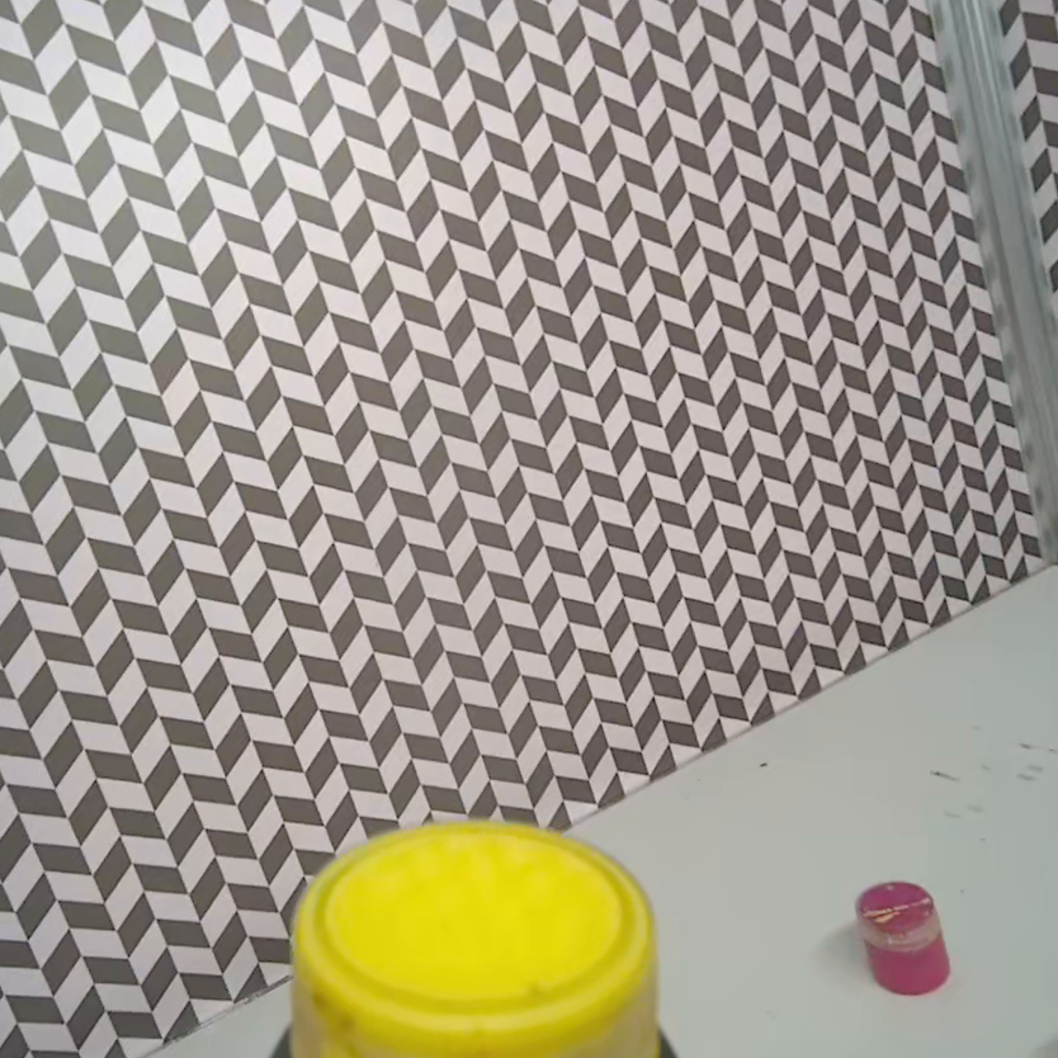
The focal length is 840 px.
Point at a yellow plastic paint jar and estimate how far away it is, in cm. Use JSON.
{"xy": [477, 985], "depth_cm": 6.7}
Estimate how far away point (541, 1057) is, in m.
0.064
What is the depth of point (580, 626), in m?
0.646
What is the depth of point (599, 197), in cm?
61.9
